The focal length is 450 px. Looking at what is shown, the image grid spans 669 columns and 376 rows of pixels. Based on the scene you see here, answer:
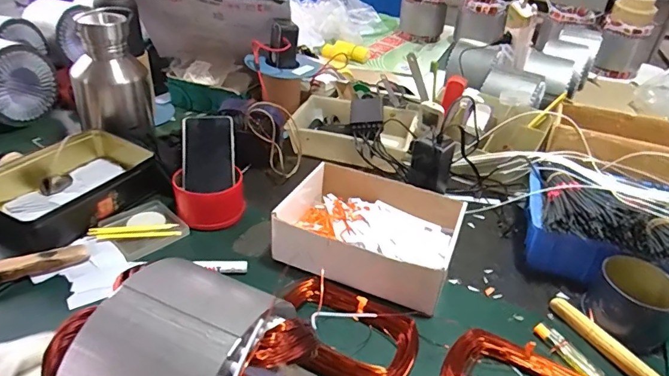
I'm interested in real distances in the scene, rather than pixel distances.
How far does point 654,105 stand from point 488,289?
88.3 centimetres

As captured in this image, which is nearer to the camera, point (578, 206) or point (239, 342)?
point (239, 342)

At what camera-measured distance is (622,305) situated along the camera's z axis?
549 mm

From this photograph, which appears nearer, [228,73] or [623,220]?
[623,220]

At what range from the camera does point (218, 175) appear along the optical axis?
73.1cm

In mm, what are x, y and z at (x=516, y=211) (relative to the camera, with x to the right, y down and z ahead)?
(326, 43, 790)

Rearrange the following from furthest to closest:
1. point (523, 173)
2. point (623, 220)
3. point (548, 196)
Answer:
point (523, 173), point (548, 196), point (623, 220)

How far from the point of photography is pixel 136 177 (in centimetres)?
72.6

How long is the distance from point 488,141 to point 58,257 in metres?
0.734

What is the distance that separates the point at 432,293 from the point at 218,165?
0.393m

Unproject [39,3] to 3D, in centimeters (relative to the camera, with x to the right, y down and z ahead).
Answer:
(-72.9, -45.8, 113.9)

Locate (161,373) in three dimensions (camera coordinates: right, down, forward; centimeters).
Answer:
(-10.9, 11.7, 28.8)

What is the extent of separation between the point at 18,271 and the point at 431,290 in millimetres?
527

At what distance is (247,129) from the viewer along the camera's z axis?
0.825 meters

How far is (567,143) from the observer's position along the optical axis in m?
0.770

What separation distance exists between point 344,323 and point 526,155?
0.453 meters

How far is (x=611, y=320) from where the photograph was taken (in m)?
0.558

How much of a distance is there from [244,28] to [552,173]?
67.0cm

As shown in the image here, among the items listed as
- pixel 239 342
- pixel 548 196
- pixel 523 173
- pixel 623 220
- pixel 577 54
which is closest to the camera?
pixel 239 342

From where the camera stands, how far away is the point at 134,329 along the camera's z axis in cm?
30.3

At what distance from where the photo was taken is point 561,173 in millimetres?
719

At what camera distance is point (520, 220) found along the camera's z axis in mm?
762

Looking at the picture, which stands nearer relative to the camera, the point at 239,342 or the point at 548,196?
the point at 239,342
